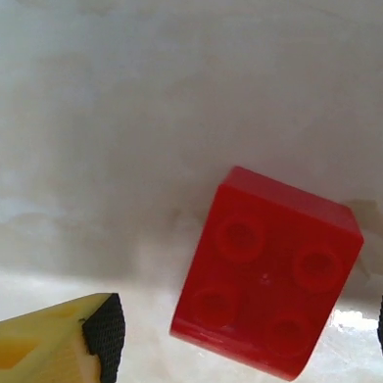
**Question:** Is the gap between the fingertips and the red lego at (269, 272) smaller than 4 cm?
**Answer:** yes

